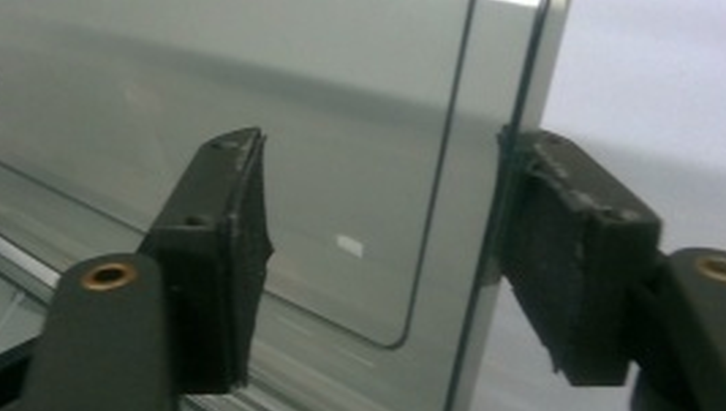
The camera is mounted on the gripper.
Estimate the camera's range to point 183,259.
75mm

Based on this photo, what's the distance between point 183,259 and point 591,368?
56mm

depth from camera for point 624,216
76mm

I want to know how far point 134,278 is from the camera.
72mm

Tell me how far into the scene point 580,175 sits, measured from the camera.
88mm

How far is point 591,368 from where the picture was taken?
81mm

